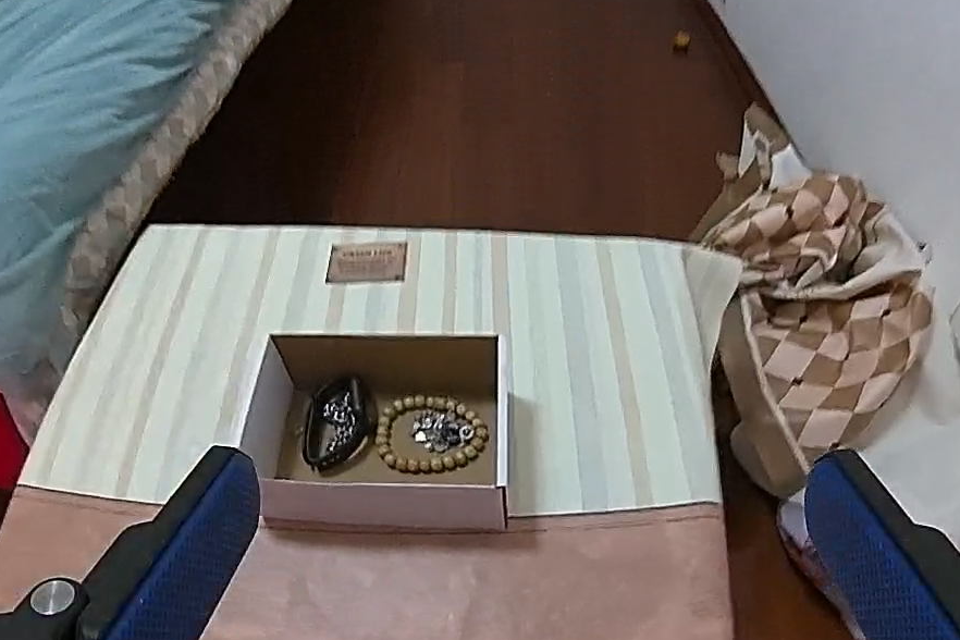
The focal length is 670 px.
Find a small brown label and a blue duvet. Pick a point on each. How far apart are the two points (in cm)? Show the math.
Small brown label: pixel (381, 262), depth ≈ 61.3 cm
Blue duvet: pixel (24, 36), depth ≈ 74.5 cm
Difference across the image ≈ 70.0 cm
Depth difference = 74.5 − 61.3 = 13.2 cm
Distance = √(difference across the image² + depth difference²) = √(70.0² + 13.2²) = 71.2 cm
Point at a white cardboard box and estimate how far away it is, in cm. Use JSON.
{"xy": [454, 366], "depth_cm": 48.8}
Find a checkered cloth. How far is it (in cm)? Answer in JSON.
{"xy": [835, 316], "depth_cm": 86.1}
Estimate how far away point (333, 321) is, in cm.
56.4
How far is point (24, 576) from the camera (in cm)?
37.1
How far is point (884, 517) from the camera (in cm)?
8.5
